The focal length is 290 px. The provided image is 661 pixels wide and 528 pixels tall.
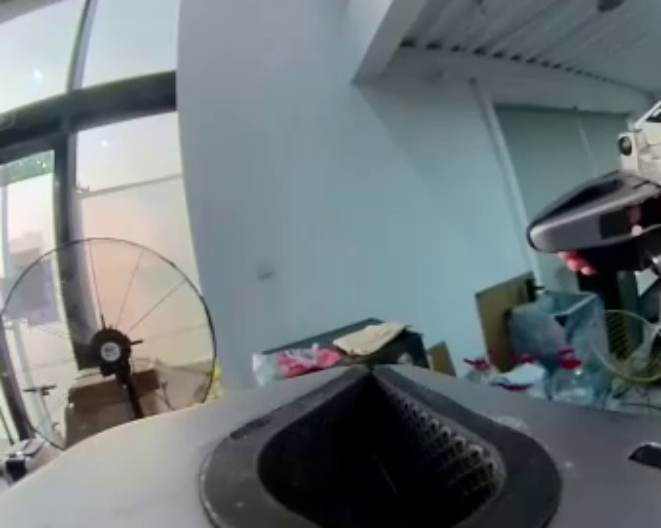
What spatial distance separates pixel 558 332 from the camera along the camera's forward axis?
60.20 inches

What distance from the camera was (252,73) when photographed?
5.487ft

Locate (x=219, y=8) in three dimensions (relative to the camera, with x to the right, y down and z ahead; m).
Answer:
(-0.858, -1.799, 1.613)

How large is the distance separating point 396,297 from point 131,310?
1.76m

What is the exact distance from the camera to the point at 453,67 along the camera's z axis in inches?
77.09

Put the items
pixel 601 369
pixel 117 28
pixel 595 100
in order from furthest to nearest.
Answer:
1. pixel 595 100
2. pixel 117 28
3. pixel 601 369

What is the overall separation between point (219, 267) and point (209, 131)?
817mm

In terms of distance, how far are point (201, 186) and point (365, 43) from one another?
1.32m

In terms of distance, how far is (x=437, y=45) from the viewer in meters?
1.87

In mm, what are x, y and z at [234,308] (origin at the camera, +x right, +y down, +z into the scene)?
(-532, 255, 1638)

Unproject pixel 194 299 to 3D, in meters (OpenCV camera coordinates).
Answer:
(-0.917, 0.249, 1.935)

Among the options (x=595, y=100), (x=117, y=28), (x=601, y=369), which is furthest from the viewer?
(x=595, y=100)

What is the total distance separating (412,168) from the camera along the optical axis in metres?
1.91

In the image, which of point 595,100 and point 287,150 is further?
point 595,100

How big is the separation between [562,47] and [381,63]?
6.589ft

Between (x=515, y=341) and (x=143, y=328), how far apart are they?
261.9 cm

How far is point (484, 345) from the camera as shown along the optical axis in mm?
1986

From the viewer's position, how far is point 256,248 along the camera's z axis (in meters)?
1.67

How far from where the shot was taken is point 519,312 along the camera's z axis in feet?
6.17

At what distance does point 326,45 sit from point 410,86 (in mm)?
708

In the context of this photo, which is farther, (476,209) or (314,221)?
(476,209)

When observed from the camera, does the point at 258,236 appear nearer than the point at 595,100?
Yes

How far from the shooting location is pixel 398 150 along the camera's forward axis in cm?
189.3
